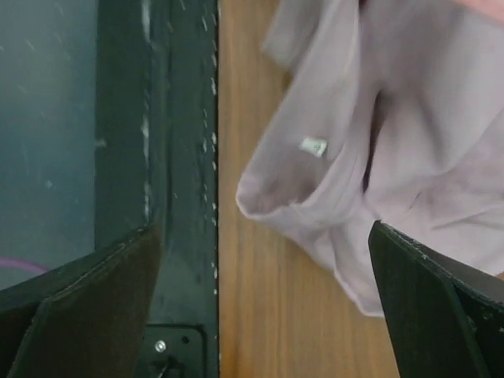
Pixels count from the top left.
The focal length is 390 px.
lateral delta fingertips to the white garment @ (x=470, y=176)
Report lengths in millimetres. The left/right displacement of the white garment @ (x=470, y=176) relative to the tool tip is 143 mm to the right.
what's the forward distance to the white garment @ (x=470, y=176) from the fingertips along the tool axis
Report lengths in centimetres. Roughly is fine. Counting only the direction the gripper points, the white garment @ (x=470, y=176) is ahead of the jaw tips by 9 cm.
